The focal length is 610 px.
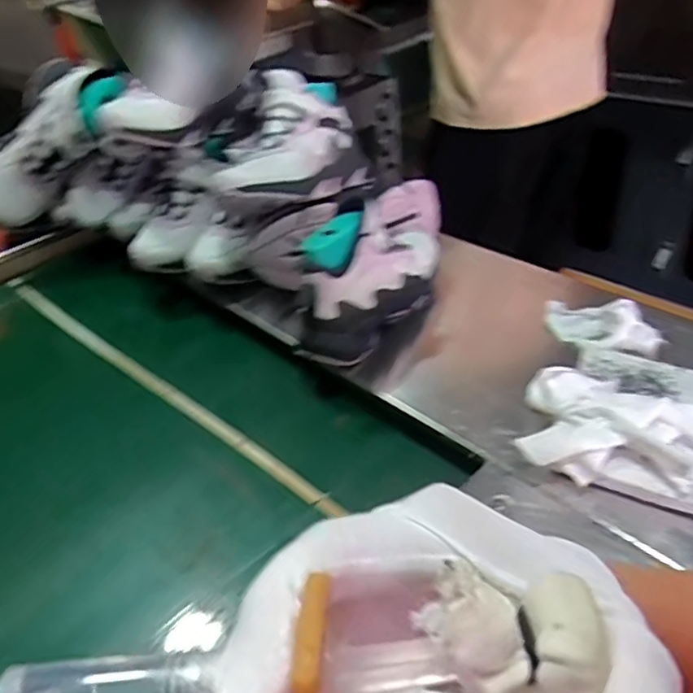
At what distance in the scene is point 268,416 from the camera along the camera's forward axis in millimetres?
680

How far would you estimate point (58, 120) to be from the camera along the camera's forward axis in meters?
0.812

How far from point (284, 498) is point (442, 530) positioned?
1.315 feet

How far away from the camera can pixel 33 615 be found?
1.529 feet

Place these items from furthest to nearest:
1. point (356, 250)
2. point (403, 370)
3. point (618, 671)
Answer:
point (403, 370) → point (356, 250) → point (618, 671)

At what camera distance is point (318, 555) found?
14.7cm

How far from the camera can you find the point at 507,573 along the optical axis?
165mm

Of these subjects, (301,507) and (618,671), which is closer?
(618,671)

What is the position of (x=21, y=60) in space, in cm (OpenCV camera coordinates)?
(-79.8, -70.2, 148.6)

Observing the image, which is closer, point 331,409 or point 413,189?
point 331,409

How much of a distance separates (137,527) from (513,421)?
1.141ft

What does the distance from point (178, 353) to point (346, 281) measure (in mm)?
303

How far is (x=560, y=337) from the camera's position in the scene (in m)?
0.622

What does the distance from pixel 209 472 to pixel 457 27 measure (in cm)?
96.1

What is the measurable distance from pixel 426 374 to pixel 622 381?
0.180 metres

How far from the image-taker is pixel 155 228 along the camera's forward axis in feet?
2.615

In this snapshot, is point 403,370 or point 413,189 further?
point 413,189

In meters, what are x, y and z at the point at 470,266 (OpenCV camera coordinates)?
(0.154, -0.099, 0.750)

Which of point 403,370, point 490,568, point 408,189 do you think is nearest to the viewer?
point 490,568

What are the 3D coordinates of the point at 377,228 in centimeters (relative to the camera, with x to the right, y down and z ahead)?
(3.1, -11.8, 60.9)

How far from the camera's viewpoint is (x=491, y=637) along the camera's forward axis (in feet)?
0.432

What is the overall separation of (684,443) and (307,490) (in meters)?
0.317

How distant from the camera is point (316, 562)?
0.145 meters
